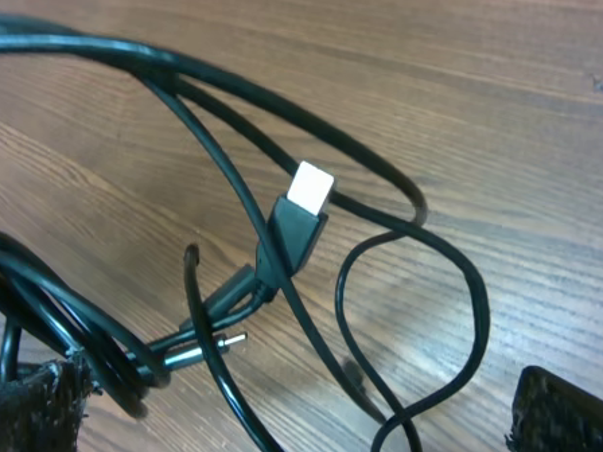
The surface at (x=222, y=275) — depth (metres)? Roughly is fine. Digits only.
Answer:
0.37
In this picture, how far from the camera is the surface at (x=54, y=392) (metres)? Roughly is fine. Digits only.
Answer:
0.08
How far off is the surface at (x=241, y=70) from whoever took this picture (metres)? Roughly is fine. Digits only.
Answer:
0.45
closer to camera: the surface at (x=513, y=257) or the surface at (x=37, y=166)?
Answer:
surface at (x=513, y=257)
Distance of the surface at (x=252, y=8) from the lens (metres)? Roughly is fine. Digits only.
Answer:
0.47
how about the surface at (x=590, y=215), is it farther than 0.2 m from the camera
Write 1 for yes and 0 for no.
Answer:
1
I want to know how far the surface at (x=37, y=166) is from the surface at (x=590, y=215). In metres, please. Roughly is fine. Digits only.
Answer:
0.55
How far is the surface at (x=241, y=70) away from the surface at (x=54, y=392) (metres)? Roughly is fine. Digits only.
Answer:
0.41
